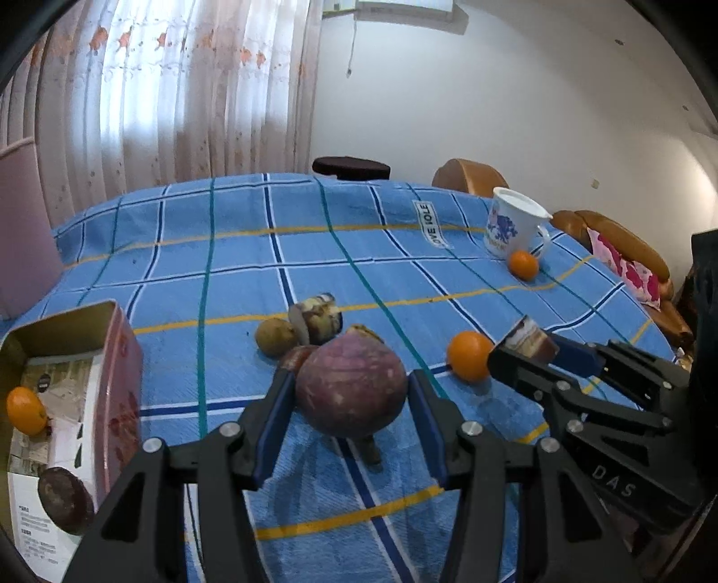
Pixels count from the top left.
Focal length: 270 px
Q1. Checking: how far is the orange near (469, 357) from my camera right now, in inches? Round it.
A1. 7

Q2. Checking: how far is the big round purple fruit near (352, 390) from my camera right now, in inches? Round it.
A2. 4

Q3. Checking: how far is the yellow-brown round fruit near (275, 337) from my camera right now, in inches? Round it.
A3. 7

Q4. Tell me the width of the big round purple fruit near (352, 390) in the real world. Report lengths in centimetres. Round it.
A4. 5

